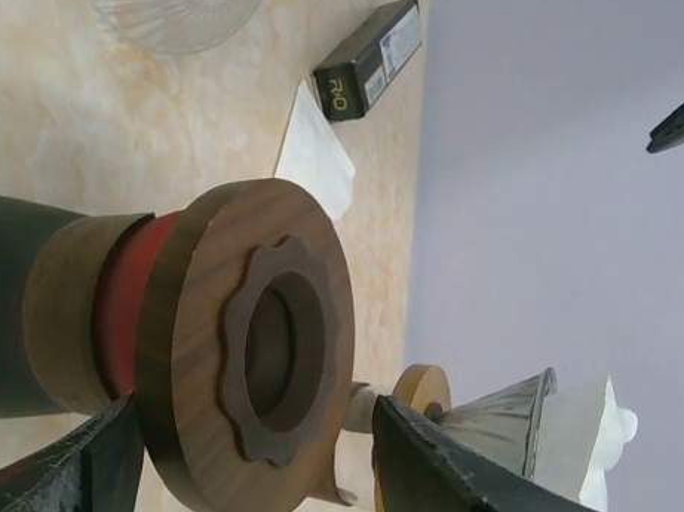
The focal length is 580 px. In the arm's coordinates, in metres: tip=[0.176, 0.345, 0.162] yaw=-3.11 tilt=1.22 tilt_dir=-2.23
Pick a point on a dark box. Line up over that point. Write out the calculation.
Dark box: at (368, 60)
Where the gripper would land: (77, 385)
Gap right in the image ~ 0.336 m
Gap up in the image ~ 0.221 m
Image right, in the arm's axes = (cos(yaw), sin(yaw)) = (cos(-3.11), sin(-3.11)) = (-1.000, -0.032)
Image up, in the arm's axes = (-sin(yaw), cos(yaw)) = (0.032, -1.000)
Move = gap right * image right + gap up * image up = 0.336 * (-1.000, -0.032) + 0.221 * (0.032, -1.000) = (-0.329, -0.232) m
Target = tip + move = (0.176, 0.345) + (-0.329, -0.232) = (-0.153, 0.113) m
Length of the move = sqrt((-0.329)**2 + (-0.232)**2) = 0.403 m
Lined up to begin with (within 0.02 m)? 0.403 >= 0.02, so no
